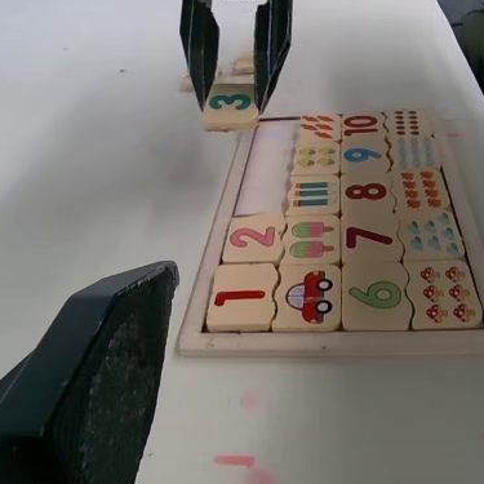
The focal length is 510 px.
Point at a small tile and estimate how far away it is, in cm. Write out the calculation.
Pixel: (307, 294)
Endpoints: (275, 298), (340, 298)
Apparent size = 340 - 275 = 65 px
True size ≈ 2.7 cm
Depth = focal length · true size / apparent size = 510 · 2.7 / 65 = 21.2 cm
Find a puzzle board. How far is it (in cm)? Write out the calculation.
Pixel: (345, 252)
Endpoints: (211, 232), (478, 232)
Apparent size = 478 - 211 = 267 px
True size ≈ 13.1 cm
Depth = focal length · true size / apparent size = 510 · 13.1 / 267 = 25.0 cm
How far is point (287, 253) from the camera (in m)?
0.237
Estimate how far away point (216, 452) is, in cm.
17.0
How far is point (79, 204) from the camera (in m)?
0.292
